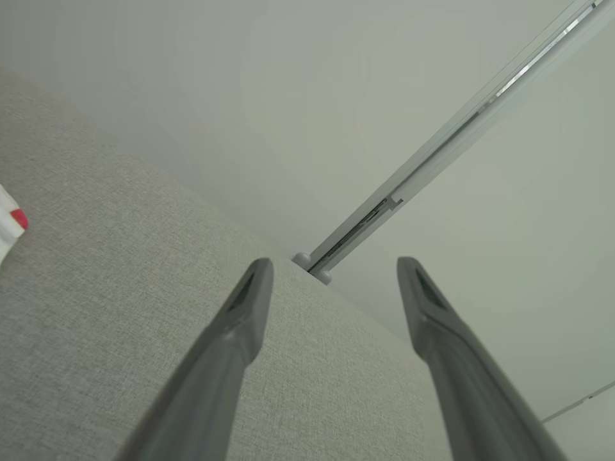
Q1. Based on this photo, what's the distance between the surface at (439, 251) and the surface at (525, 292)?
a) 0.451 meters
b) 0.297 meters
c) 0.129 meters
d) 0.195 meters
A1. b

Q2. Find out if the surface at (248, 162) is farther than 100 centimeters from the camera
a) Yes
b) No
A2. b

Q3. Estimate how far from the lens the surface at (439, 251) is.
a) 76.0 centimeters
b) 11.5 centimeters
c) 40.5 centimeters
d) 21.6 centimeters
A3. a

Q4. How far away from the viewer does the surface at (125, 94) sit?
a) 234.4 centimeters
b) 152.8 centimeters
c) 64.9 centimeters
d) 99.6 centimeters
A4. c

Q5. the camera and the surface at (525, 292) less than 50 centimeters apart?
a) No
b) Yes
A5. a

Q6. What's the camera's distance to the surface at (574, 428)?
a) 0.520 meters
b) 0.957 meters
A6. b

